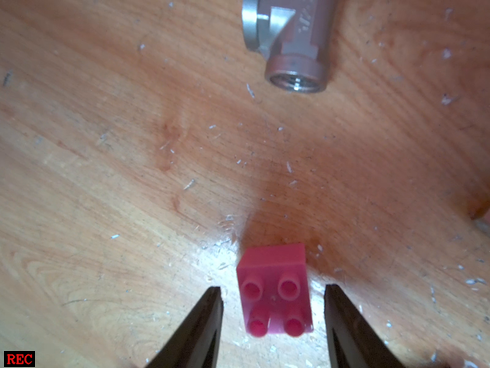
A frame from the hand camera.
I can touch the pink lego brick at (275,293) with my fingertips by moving 0.0 cm to the right, 0.8 cm up and 0.4 cm back.
